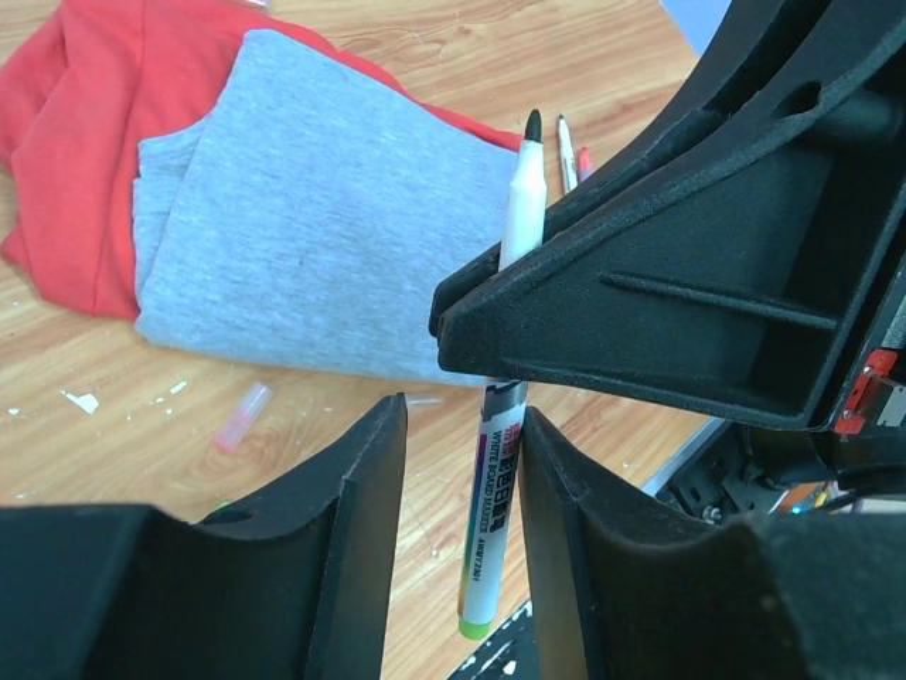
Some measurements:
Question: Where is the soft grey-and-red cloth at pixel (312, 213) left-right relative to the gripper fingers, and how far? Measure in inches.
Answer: Around 3.4 inches left.

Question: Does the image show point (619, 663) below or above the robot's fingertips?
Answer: Point (619, 663) appears below the robot's fingertips in the image.

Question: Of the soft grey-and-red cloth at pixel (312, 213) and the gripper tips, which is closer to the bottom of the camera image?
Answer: The gripper tips are closer to the bottom edge than the soft grey-and-red cloth at pixel (312, 213).

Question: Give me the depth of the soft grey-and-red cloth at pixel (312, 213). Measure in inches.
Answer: Depth: 12.0 inches.

